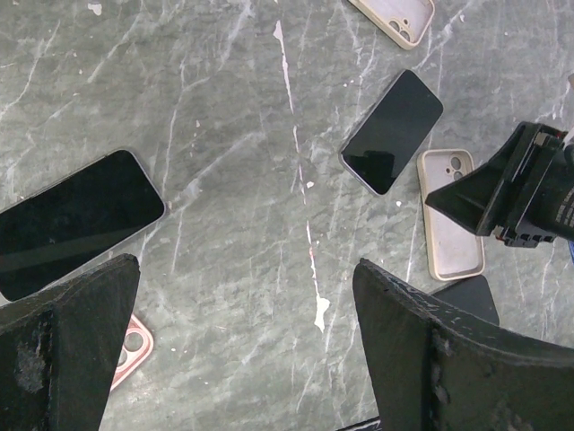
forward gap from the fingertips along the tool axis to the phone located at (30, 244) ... 9.9 centimeters
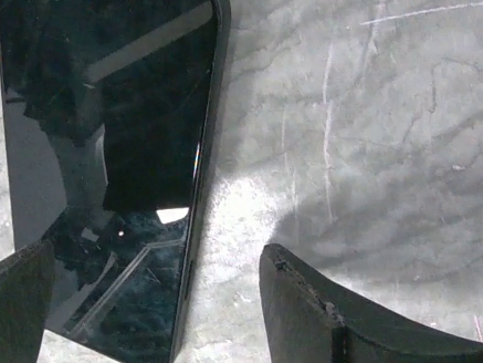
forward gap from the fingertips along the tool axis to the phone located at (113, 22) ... 3.6 centimeters
